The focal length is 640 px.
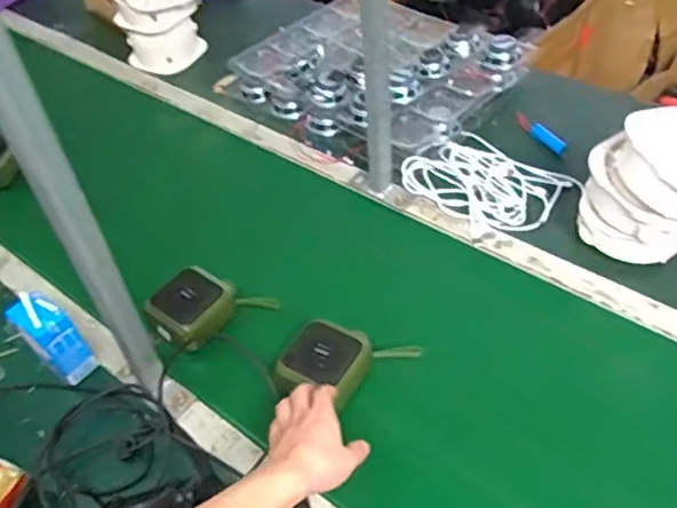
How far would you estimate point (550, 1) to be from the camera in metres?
1.50

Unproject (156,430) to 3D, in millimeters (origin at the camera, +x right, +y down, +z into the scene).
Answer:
(-206, 200, 723)

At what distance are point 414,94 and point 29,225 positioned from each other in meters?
0.70

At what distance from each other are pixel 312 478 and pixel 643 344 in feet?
1.94

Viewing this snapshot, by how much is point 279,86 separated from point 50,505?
768 mm

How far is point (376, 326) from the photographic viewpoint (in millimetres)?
1147

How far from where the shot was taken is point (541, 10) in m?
1.50

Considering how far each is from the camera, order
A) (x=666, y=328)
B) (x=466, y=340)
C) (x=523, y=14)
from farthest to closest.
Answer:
(x=523, y=14) > (x=466, y=340) > (x=666, y=328)

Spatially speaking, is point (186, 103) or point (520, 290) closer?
point (520, 290)

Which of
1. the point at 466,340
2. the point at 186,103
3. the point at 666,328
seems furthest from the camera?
the point at 186,103

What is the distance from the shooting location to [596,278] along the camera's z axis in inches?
31.90

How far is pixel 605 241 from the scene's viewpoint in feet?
2.67

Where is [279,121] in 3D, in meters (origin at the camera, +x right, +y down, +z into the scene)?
(-0.104, -0.234, 1.133)

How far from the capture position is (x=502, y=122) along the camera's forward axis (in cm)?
108.8

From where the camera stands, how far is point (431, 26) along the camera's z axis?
1227 millimetres

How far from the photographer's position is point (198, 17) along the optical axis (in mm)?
1330

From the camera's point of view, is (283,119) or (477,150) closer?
(477,150)

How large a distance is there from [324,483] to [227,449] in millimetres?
231

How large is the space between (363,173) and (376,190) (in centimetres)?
4.5

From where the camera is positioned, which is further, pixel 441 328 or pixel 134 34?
pixel 134 34

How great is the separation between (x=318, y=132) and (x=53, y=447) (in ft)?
2.11

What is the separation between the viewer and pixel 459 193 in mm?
939

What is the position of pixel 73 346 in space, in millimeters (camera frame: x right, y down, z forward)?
(-317, 110, 764)
